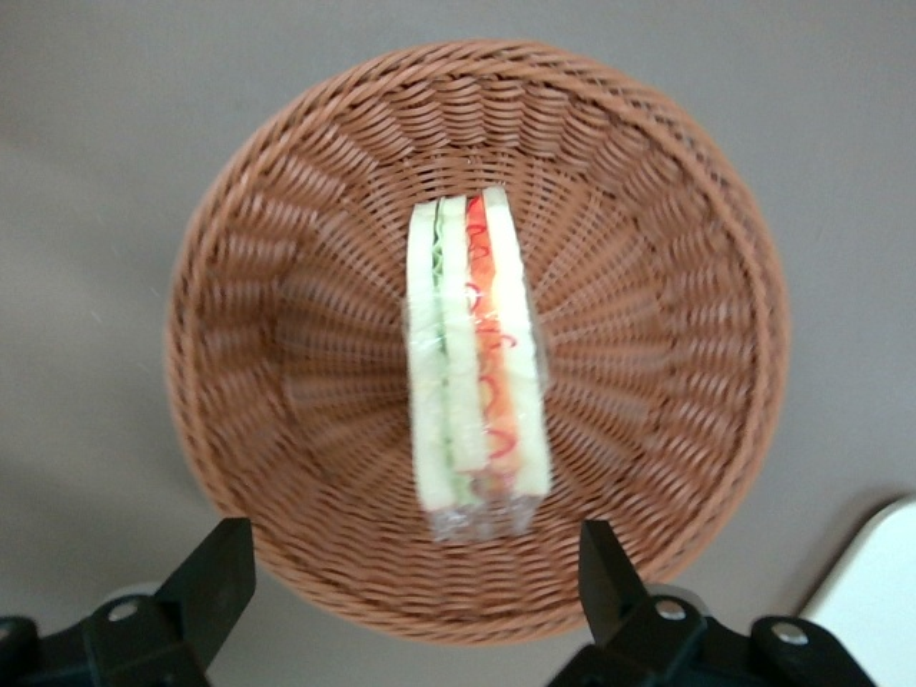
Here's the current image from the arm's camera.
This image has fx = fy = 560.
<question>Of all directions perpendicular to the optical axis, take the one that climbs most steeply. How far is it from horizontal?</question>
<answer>12 deg</answer>
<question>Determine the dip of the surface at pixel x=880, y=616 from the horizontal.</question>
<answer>0 deg</answer>
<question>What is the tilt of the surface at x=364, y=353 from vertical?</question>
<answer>82 deg</answer>
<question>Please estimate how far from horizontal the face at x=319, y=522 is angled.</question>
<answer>57 deg</answer>
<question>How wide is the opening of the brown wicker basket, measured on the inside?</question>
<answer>10.7 inches</answer>
